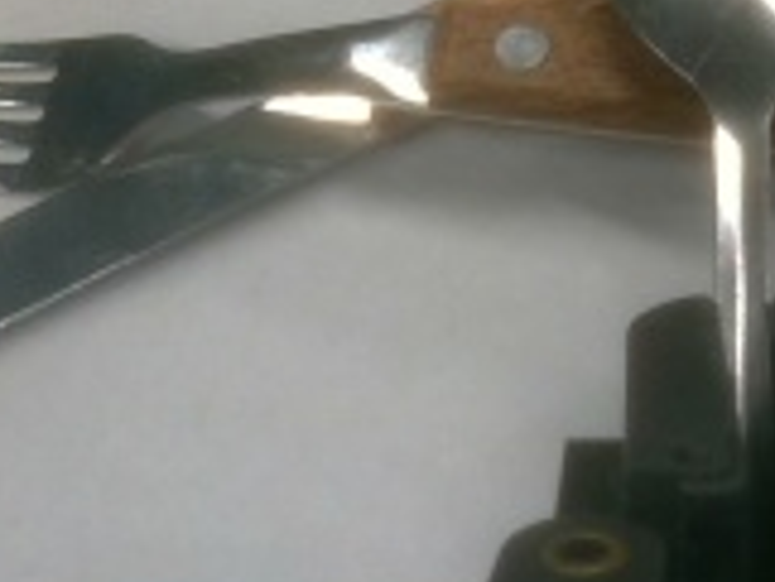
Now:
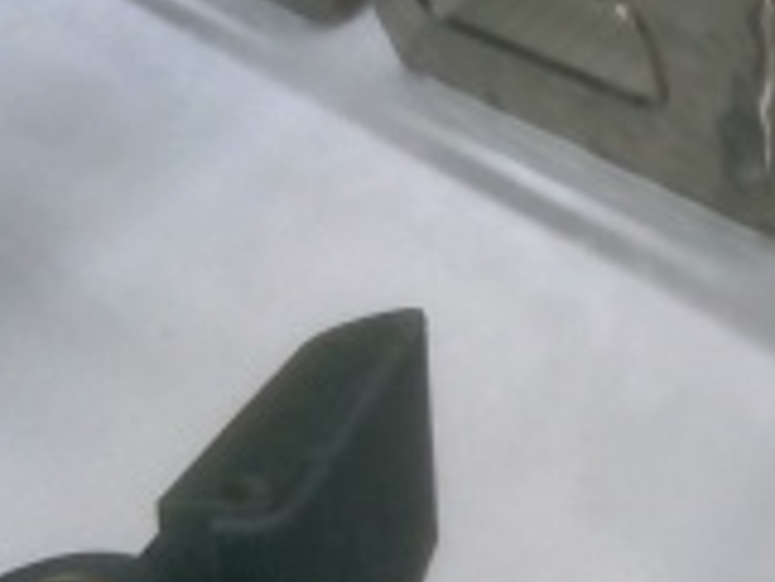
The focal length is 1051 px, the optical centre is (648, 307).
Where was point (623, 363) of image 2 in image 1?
out of view
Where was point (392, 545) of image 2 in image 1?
on the gripper
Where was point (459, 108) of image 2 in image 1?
out of view
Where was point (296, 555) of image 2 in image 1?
on the gripper
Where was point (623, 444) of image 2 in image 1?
out of view
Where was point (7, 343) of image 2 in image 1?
out of view
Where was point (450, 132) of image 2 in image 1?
out of view
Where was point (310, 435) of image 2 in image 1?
on the gripper
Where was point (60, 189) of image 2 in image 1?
out of view
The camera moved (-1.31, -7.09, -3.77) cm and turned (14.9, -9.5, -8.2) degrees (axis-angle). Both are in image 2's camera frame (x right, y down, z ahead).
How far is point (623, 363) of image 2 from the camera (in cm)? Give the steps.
Match in image 1: out of view, so can't triangulate
Depth: about 23.7 cm
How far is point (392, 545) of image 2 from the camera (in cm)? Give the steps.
Match in image 1: it moves with the camera, so can't triangulate
Depth: about 8.5 cm
